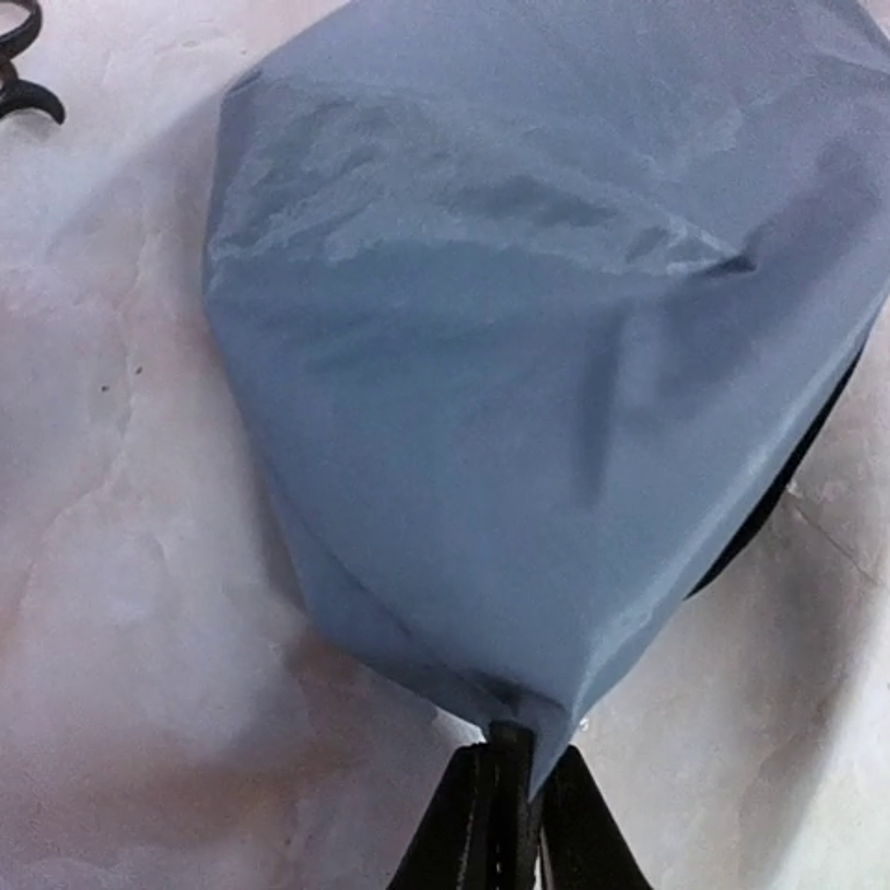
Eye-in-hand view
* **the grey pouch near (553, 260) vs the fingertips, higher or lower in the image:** higher
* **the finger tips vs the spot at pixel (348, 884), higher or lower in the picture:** higher
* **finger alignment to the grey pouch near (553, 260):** right 0.7 centimetres and up 6.6 centimetres
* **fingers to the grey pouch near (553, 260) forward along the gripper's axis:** 5.6 centimetres
